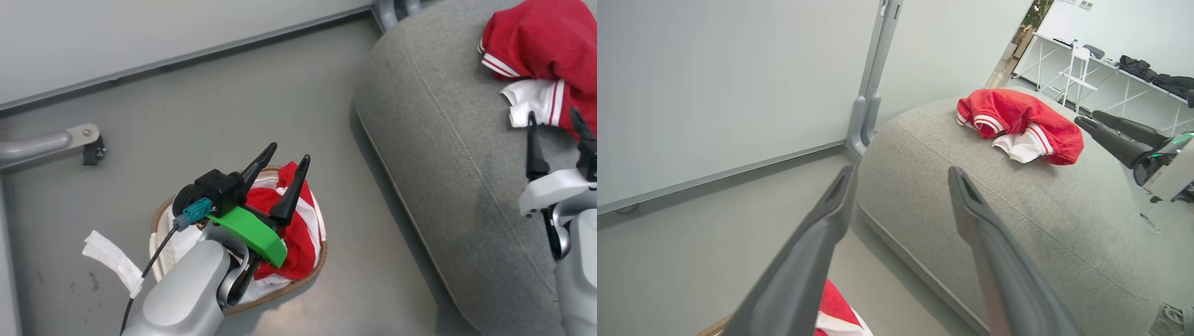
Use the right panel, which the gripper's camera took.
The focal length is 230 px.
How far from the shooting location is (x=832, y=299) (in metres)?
0.30

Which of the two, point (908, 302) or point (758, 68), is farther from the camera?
point (908, 302)

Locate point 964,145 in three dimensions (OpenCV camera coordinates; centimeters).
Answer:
(12.7, -2.7, 41.7)

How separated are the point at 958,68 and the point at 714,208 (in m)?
1.03

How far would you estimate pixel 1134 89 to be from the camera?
2720 millimetres

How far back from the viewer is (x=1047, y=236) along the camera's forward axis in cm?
32.9

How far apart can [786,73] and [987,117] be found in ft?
1.40

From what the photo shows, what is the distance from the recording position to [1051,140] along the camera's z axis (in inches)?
15.09

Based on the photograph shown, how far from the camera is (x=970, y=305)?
0.41 m

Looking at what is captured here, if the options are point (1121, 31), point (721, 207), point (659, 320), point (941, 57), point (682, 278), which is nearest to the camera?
point (659, 320)

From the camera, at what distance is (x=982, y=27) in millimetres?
969

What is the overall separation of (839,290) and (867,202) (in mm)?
194

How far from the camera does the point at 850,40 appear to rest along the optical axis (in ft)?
1.82

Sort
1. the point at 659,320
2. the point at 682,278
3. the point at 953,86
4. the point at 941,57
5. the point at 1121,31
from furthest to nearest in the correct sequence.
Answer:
the point at 1121,31
the point at 953,86
the point at 941,57
the point at 682,278
the point at 659,320

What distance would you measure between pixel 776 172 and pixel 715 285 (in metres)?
0.33

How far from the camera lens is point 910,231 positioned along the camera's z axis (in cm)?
44.5

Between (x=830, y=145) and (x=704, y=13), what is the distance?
0.45 metres

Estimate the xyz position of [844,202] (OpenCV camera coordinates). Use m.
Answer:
(-0.019, 0.016, 0.084)

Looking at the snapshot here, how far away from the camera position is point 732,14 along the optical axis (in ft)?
1.18

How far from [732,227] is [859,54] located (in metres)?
0.52

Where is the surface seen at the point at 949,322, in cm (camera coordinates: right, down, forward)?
(11.8, 36.2, 49.7)

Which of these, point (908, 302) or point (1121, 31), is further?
point (1121, 31)

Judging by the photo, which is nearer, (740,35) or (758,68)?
(740,35)
